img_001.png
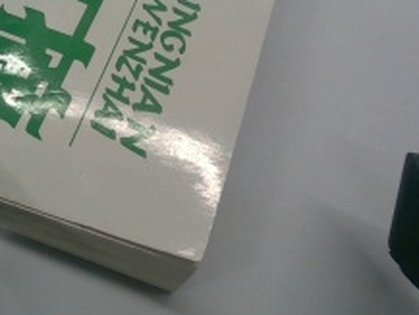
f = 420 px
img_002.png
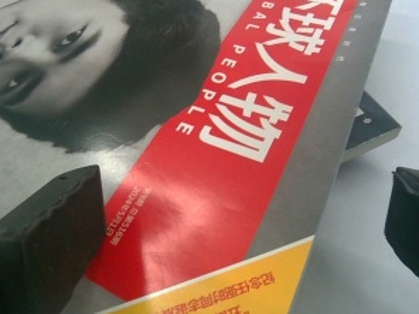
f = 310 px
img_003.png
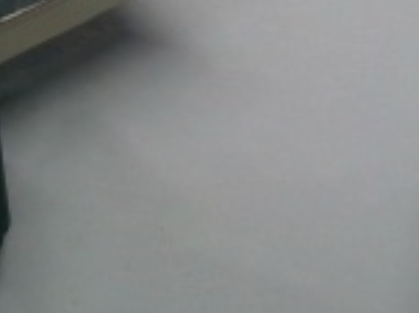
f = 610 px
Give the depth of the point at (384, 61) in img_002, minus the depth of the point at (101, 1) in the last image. 80 millimetres
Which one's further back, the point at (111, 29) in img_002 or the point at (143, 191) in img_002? the point at (111, 29) in img_002
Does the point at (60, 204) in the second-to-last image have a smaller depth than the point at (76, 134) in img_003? yes
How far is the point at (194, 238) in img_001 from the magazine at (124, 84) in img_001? 38 millimetres
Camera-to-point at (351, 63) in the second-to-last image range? 129 millimetres
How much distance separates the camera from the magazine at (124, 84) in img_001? 96 millimetres
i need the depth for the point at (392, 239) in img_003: 100 millimetres
